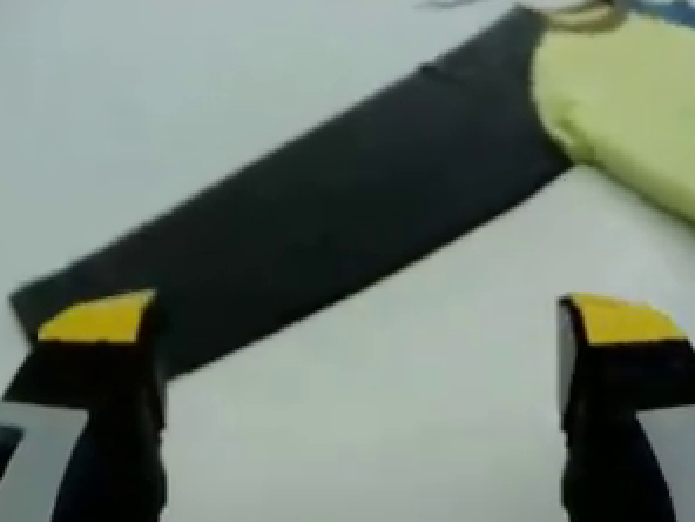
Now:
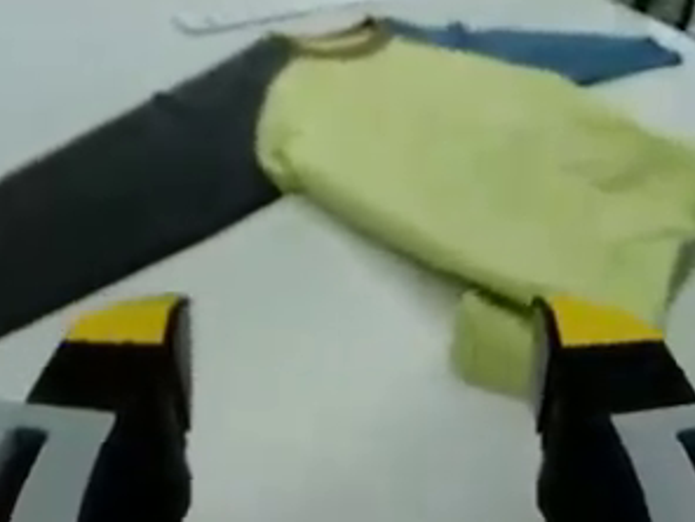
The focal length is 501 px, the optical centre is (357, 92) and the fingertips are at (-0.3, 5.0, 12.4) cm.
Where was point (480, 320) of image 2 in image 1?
out of view
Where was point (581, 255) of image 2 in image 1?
out of view
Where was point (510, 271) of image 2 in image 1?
out of view
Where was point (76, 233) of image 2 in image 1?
[374, 206]
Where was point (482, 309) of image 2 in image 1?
out of view
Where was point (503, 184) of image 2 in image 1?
out of view
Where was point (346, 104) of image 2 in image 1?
[611, 77]
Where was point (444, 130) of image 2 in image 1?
out of view
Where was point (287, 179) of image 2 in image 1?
[579, 150]
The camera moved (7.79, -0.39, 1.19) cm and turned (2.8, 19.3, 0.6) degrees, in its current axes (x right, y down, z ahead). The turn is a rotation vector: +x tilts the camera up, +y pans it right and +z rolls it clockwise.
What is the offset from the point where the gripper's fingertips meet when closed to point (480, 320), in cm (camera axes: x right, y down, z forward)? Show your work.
In image 1: out of view, so can't triangulate
Depth by eye ≈ 21.1 cm
Right of the camera ≈ 5.7 cm
Down from the camera ≈ 10.6 cm
From the fingertips = (right, down, depth) - fingertips = (5.7, 10.6, 21.1) - (-0.3, 5.0, 12.4) = (6.0, 5.6, 8.7) cm
Between the fingers? no
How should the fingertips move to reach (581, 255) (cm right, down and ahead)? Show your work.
In image 1: out of view, so can't triangulate
Depth by eye ≈ 26.7 cm
Right of the camera ≈ 13.4 cm
Down from the camera ≈ 9.8 cm
From the fingertips = (right, down, depth) - fingertips = (13.4, 9.8, 26.7) - (-0.3, 5.0, 12.4) = (13.7, 4.8, 14.3) cm
Between the fingers? no
